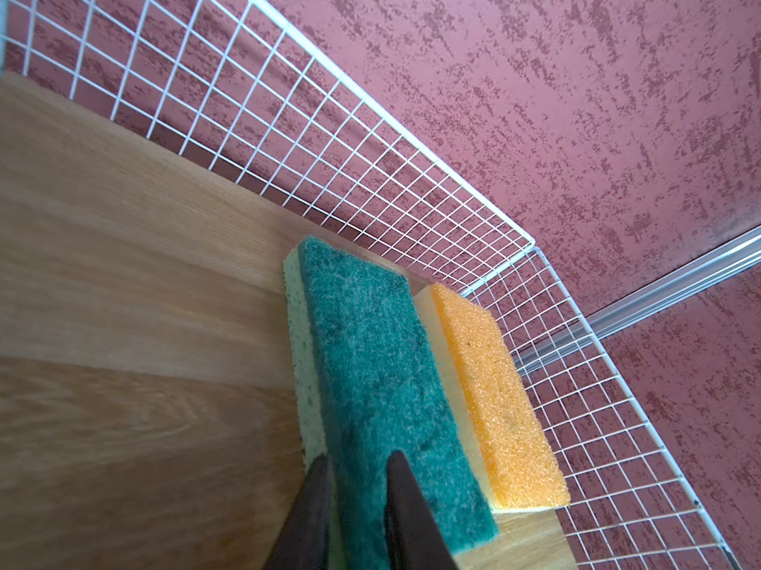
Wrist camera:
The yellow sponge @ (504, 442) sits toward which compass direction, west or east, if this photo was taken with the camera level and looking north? East
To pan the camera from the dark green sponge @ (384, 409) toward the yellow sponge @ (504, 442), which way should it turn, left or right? Right
